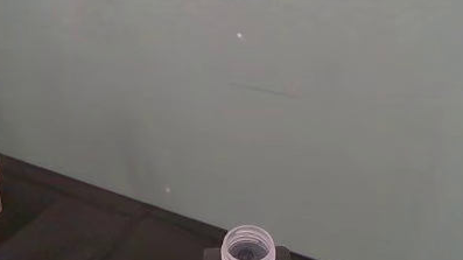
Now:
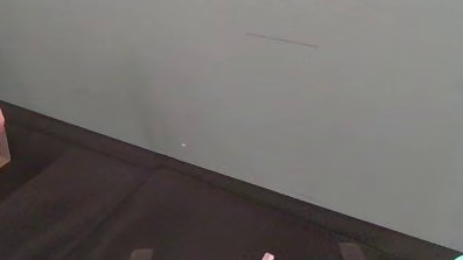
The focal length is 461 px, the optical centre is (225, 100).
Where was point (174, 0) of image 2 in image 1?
[160, 52]
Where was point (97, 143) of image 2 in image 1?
[86, 193]
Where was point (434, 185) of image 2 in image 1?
[412, 230]
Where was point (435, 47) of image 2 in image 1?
[407, 98]
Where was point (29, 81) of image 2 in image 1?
[16, 127]
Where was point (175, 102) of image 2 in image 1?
[160, 148]
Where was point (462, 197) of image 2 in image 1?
[439, 242]
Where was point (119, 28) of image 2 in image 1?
[107, 77]
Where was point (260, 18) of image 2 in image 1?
[243, 69]
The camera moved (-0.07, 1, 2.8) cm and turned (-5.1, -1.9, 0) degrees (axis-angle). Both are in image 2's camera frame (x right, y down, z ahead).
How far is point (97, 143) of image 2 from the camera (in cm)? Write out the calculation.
In image 1: (86, 193)
Lens distortion: small
Corrected for the turn = (86, 193) rotated by (5.1, 1.9, 0) degrees = (104, 150)
Shift in x = 104 − 97 = 7 px, too small to triangulate
Depth by eye ≈ 43.7 cm
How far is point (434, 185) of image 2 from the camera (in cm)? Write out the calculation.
In image 1: (412, 230)
Lens distortion: small
Corrected for the turn = (412, 230) rotated by (5.1, 1.9, 0) degrees = (426, 188)
Shift in x = 426 − 434 = -8 px, too small to triangulate
Depth by eye ≈ 70.5 cm
